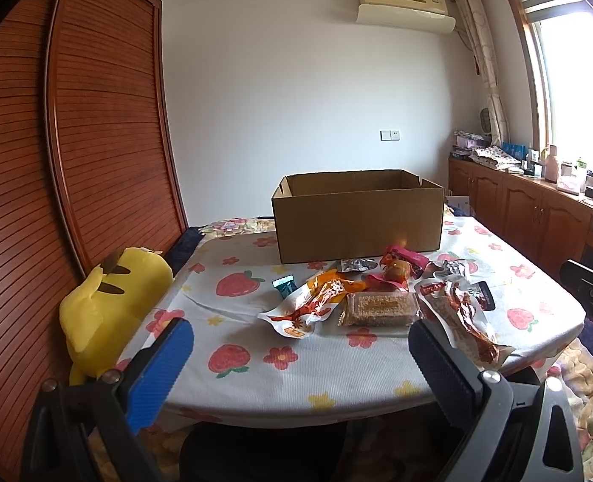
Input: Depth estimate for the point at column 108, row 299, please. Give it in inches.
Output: 19.9
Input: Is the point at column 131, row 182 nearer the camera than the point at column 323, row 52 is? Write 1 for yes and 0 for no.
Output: 1
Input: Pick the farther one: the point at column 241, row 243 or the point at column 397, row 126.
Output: point at column 397, row 126
